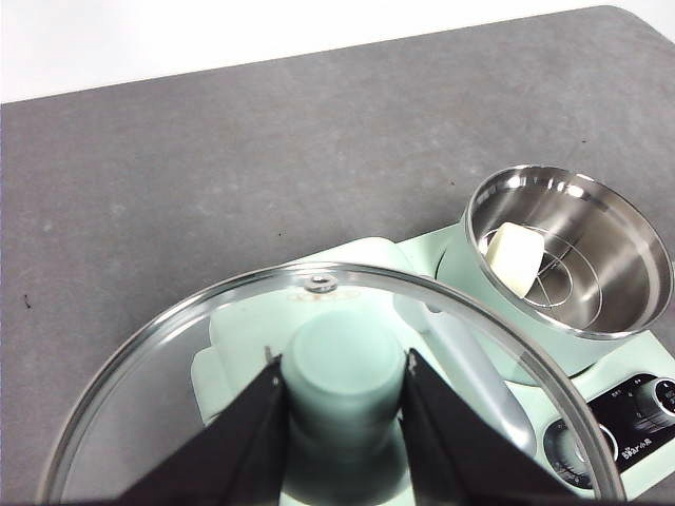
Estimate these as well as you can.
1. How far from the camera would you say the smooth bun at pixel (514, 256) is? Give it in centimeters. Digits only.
36.8
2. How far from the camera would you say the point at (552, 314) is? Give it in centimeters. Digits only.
41.8
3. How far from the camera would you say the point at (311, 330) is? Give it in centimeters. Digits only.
11.0
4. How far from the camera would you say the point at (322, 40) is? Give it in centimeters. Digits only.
68.8
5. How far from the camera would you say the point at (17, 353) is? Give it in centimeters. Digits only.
39.3
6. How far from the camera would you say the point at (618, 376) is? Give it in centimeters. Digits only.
39.1
